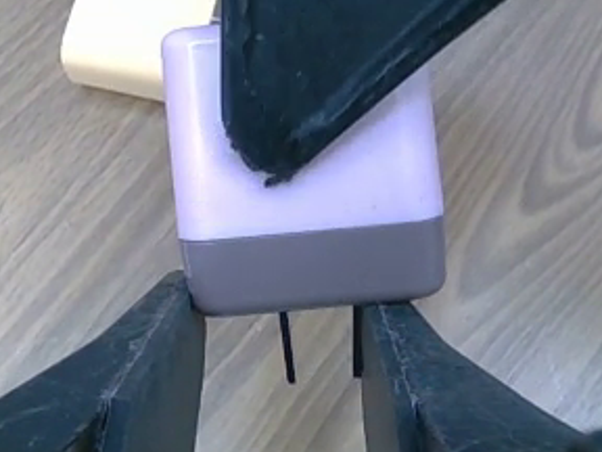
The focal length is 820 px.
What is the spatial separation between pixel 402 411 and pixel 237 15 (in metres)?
0.06

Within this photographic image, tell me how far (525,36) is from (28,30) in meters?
0.17

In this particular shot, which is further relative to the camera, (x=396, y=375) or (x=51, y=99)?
(x=51, y=99)

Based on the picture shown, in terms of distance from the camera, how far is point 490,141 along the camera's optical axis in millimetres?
269

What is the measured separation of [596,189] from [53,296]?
0.579 feet

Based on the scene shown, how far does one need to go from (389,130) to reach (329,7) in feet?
0.08

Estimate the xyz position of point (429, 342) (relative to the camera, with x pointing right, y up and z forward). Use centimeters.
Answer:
(1.7, -1.5, 10.6)

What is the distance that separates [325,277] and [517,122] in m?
0.17

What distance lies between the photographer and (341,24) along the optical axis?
0.11 meters

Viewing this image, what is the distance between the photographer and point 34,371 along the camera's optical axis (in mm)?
246

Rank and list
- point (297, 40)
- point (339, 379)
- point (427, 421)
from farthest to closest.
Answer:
1. point (339, 379)
2. point (297, 40)
3. point (427, 421)

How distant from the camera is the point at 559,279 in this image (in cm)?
25.8

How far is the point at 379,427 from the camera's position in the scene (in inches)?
4.32

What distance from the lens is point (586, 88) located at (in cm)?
27.4

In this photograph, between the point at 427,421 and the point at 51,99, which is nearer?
the point at 427,421

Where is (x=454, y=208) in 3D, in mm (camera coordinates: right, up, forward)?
(50, 6, 263)

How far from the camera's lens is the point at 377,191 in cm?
12.3

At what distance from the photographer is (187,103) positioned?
0.12m

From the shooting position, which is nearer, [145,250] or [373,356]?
[373,356]

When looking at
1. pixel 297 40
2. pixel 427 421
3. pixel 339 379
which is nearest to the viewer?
pixel 427 421

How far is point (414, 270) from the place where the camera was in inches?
4.96

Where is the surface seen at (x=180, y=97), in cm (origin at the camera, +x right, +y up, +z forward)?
(-1.8, 1.9, 12.2)
